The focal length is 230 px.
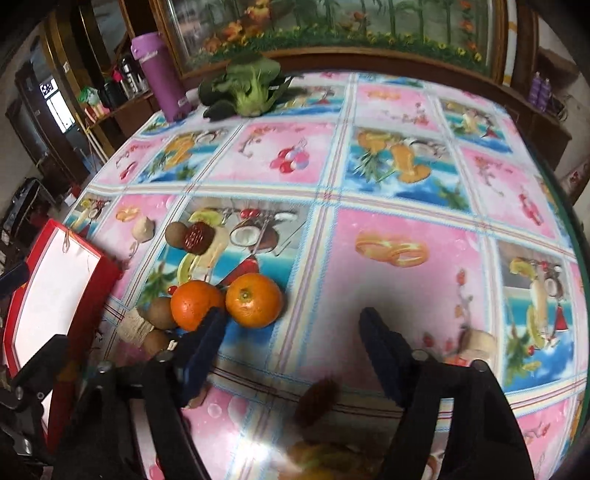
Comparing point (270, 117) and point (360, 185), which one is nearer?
point (360, 185)

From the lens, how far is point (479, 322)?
0.108 meters

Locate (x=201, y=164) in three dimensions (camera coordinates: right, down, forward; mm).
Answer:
(-108, -103, 243)

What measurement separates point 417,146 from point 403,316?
195mm

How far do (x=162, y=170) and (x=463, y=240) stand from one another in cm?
34.6

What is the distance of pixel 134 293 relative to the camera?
0.160 metres

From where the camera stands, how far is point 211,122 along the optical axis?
316 mm

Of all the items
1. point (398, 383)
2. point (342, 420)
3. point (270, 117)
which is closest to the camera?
point (398, 383)

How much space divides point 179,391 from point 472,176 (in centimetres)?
29.0

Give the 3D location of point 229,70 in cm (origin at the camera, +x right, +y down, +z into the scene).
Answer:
(-8.6, -24.4, 23.0)

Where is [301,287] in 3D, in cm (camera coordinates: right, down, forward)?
(0.6, 2.4, 14.4)

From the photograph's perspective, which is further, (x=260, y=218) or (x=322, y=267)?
(x=260, y=218)

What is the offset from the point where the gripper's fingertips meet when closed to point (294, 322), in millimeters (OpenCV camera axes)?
(0, 7, 3)

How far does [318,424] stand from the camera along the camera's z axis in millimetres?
98

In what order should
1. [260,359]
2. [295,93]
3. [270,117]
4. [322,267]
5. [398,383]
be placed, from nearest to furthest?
[398,383], [260,359], [322,267], [270,117], [295,93]

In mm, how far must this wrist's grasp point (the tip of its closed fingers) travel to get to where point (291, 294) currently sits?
16

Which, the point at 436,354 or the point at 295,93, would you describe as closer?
the point at 436,354

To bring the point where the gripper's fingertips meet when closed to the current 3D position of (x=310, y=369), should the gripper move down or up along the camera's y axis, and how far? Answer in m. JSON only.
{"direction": "down", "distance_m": 0.031}

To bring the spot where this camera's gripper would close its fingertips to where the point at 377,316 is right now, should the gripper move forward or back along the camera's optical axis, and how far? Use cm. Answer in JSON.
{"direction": "back", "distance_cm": 3.3}

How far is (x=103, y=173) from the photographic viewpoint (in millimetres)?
299

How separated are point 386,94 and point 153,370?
419 mm

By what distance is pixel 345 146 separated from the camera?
0.720 feet

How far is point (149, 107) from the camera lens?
3.181 feet

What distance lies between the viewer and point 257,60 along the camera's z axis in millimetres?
245

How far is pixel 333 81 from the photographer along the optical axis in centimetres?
32.5

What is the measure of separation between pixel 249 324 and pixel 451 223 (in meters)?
0.168

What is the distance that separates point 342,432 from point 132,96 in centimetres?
190.0
